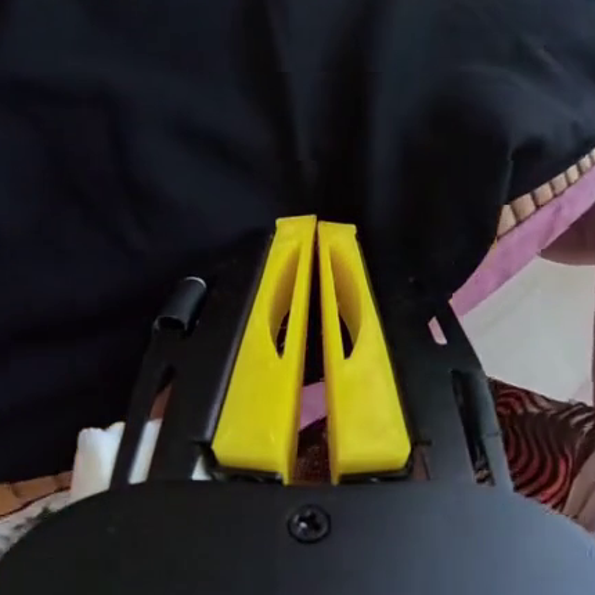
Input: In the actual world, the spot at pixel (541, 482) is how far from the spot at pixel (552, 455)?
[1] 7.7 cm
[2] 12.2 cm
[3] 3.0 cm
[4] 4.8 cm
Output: [3] 3.0 cm
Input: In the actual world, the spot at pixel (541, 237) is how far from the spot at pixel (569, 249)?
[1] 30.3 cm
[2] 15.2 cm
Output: [1] 30.3 cm
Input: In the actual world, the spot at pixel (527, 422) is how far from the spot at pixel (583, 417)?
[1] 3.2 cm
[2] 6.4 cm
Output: [2] 6.4 cm
